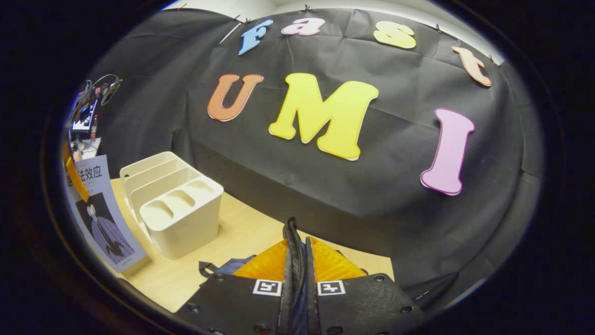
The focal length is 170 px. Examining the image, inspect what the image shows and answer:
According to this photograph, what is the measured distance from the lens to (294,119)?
0.583 metres

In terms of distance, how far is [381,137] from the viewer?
1.506ft

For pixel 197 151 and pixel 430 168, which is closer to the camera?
pixel 430 168

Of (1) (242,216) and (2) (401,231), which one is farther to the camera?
(1) (242,216)

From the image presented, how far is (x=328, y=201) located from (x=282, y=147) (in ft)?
0.882

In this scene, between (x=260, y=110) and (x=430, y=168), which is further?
(x=260, y=110)

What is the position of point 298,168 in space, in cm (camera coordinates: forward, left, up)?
(57.2, -0.4, -0.4)

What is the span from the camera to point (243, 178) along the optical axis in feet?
2.191

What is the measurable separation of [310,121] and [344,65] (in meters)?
0.299

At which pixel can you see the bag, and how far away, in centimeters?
[292, 253], 10.5 centimeters

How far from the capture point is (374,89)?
0.459 m

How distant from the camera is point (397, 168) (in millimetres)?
434

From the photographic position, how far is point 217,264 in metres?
0.316

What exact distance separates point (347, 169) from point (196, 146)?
31.35 inches

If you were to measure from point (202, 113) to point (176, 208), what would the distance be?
70.9cm

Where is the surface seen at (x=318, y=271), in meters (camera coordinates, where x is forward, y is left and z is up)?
(0.079, -0.013, -0.069)

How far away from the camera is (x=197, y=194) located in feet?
1.179

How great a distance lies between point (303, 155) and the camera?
567mm

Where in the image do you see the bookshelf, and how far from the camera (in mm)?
(172, 203), 301 mm
